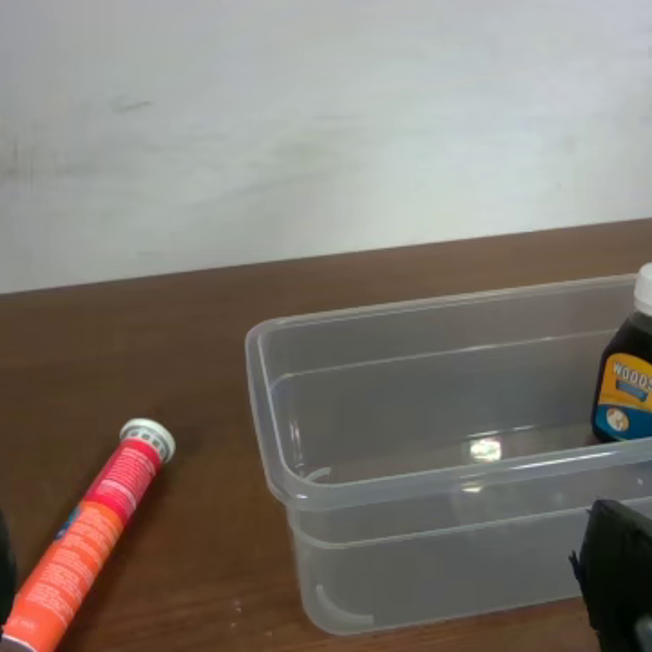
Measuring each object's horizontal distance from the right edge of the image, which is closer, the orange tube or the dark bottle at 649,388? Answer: the dark bottle
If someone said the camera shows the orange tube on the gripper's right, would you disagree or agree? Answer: disagree
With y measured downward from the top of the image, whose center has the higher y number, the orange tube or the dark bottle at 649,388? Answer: the orange tube
